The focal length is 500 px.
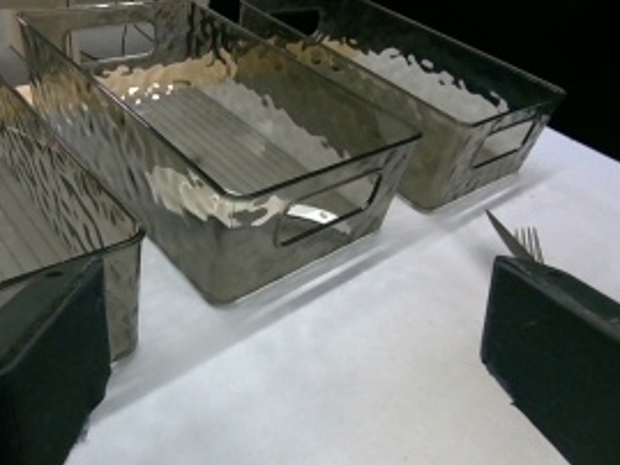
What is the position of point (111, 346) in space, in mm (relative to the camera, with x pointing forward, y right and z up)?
(222, -92, -53)

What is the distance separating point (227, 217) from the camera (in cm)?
23.2

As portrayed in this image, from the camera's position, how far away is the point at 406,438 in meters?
0.239

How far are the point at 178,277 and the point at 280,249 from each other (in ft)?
0.202

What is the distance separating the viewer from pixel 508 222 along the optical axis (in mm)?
411

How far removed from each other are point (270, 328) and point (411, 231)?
0.147 metres

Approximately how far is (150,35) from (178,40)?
2.7cm

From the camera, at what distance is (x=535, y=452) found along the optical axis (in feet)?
0.822

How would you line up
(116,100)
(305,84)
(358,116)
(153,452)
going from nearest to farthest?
(153,452) → (116,100) → (358,116) → (305,84)

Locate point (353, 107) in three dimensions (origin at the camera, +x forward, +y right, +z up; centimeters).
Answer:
(35.1, 2.9, 8.6)

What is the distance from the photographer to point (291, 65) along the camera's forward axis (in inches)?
15.00

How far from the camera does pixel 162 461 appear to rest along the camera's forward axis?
20.1 centimetres

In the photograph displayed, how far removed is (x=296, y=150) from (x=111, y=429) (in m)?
0.260

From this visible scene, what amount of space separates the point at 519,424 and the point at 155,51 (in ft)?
1.317

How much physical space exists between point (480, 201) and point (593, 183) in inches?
5.87

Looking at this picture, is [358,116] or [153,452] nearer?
[153,452]

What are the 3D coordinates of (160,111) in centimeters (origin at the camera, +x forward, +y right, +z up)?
(42.6, -13.1, 10.5)

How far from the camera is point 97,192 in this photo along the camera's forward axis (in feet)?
0.713

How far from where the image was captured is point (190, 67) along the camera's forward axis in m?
0.468

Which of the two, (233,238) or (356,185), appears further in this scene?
(356,185)

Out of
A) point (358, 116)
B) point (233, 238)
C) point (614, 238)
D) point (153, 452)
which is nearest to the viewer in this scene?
point (153, 452)

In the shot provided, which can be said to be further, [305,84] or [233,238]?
[305,84]

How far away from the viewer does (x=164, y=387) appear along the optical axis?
0.745 feet
